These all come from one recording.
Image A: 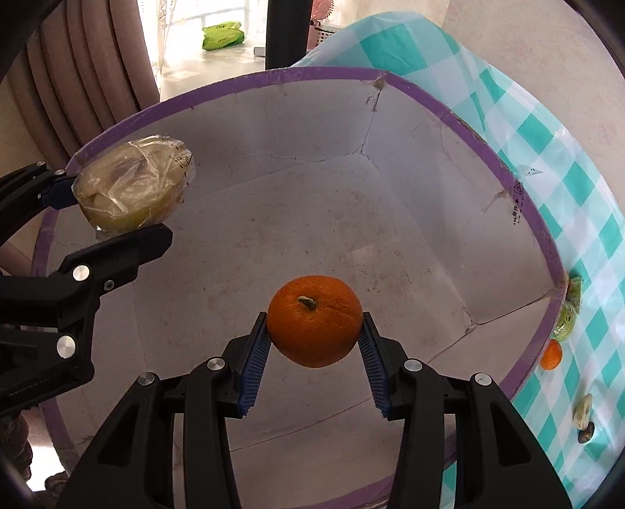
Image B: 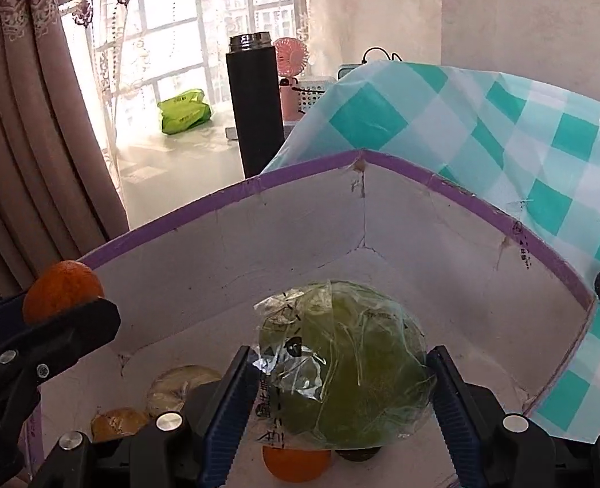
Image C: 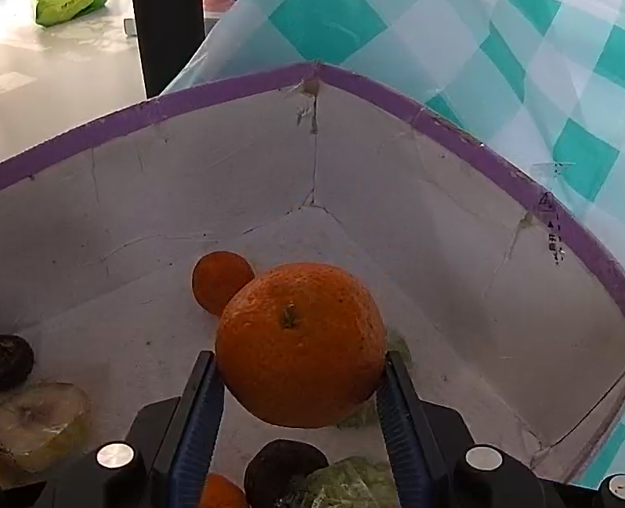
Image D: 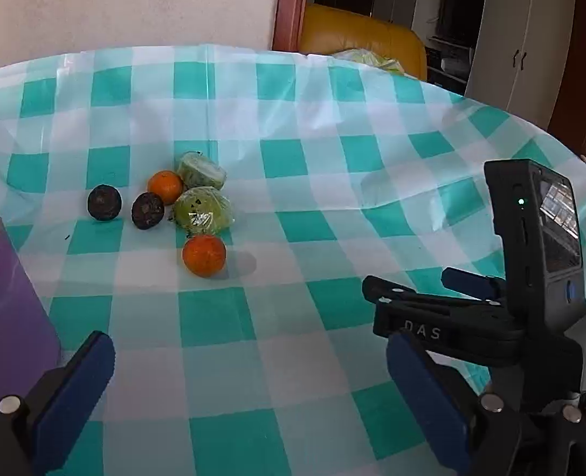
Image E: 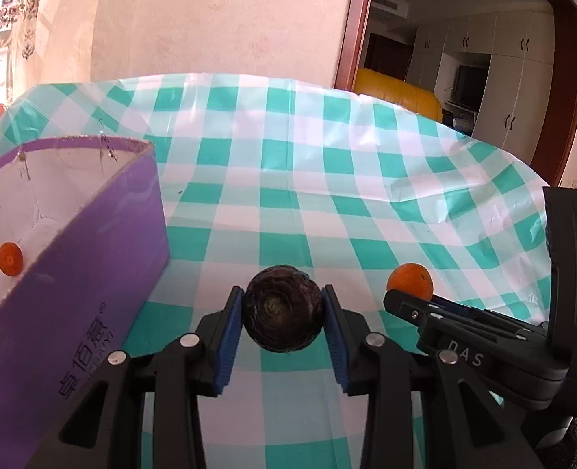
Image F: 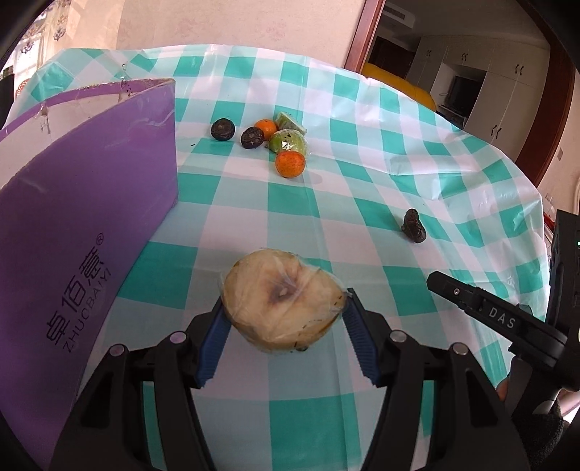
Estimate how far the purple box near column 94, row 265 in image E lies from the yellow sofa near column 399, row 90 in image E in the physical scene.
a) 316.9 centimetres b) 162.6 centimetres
b
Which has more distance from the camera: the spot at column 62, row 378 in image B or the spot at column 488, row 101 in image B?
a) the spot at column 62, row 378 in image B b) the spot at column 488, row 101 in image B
b
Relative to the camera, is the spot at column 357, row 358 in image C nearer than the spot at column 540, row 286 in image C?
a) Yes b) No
a
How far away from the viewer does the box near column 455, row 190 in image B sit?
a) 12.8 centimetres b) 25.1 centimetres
b
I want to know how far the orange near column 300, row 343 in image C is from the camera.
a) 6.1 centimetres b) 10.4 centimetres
b
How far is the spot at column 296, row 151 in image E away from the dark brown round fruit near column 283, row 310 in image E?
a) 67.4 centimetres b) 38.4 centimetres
b
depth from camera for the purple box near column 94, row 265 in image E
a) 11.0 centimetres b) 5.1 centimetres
a
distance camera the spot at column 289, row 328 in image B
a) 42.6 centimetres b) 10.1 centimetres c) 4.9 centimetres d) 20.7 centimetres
b
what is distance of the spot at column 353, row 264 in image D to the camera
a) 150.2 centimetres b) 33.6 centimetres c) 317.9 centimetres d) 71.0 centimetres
b
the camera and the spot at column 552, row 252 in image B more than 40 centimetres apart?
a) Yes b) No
b
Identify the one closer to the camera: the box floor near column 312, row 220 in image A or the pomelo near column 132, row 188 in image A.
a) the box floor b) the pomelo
b
